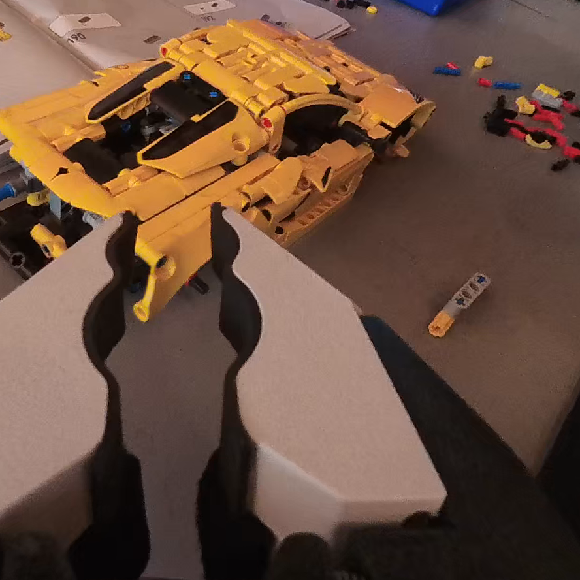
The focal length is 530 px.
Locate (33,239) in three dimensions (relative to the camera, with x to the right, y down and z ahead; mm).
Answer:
(-112, -22, 207)

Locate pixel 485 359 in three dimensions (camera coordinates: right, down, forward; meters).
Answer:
(0.083, 0.030, 0.268)

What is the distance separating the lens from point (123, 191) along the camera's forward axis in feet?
0.613

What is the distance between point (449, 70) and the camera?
0.464 meters

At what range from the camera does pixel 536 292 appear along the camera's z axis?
31.2 cm

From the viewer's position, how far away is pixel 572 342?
0.968ft

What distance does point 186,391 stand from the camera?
7.96 inches

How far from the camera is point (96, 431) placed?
0.070 m

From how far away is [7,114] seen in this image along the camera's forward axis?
197mm

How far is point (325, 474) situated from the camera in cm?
7.2

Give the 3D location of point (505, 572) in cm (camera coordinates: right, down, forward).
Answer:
(2.2, 3.1, 6.6)

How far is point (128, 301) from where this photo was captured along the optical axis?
213 millimetres
